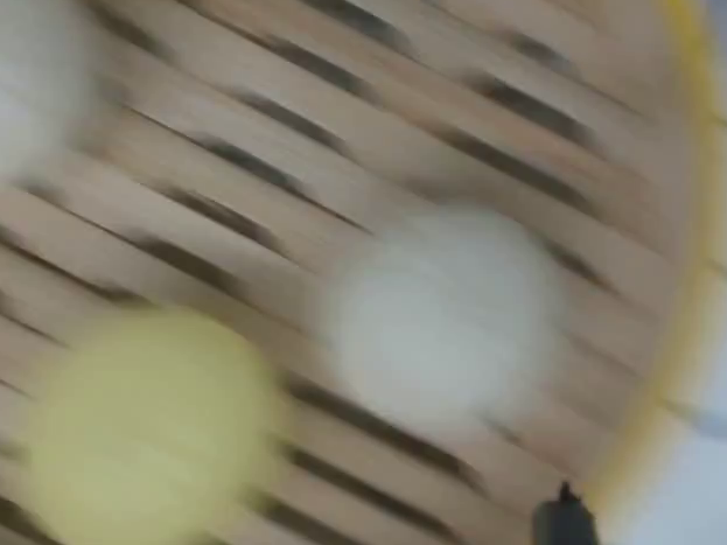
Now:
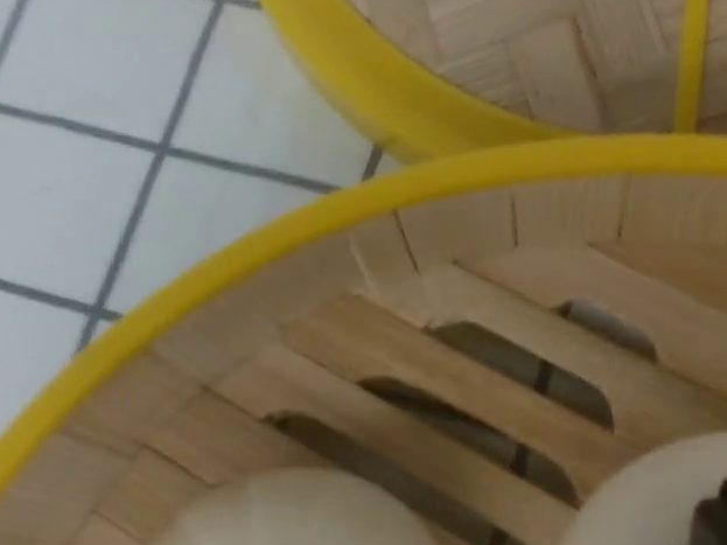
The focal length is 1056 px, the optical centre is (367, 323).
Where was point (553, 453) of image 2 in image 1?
out of view
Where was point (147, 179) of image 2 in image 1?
out of view
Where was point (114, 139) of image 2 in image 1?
out of view
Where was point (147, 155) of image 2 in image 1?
out of view
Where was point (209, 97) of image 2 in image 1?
out of view
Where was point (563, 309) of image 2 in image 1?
out of view
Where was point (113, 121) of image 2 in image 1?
out of view
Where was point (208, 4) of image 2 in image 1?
out of view
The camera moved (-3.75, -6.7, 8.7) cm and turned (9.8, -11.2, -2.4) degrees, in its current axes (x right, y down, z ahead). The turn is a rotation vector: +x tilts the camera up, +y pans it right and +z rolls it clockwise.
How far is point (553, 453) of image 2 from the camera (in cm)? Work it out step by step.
Same point in image 1: out of view, so can't triangulate
Depth by eye ≈ 17.5 cm
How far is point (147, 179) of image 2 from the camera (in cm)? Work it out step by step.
Same point in image 1: out of view, so can't triangulate
Depth by eye ≈ 24.3 cm
